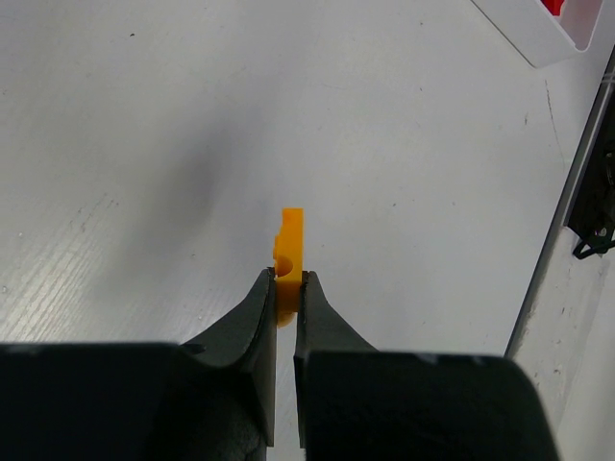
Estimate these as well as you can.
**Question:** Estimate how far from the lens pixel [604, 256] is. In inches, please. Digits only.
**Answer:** 17.7

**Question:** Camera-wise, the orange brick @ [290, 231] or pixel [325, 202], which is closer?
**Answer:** orange brick @ [290, 231]

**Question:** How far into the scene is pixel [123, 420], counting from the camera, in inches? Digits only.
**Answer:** 1.2

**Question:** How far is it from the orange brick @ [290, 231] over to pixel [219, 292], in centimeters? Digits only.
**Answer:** 12.5

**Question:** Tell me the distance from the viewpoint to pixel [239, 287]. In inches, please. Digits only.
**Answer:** 10.2

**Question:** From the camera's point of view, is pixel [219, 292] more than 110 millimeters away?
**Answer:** yes

